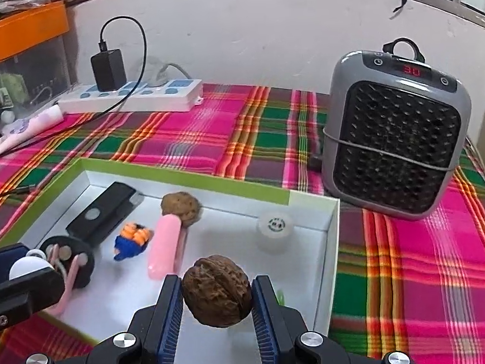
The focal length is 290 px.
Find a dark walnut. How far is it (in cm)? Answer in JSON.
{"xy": [216, 289], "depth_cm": 10.6}
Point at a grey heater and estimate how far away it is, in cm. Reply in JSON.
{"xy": [397, 114], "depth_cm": 17.0}
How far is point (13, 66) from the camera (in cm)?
41.5
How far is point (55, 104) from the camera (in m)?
0.472
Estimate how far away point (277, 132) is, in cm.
34.4
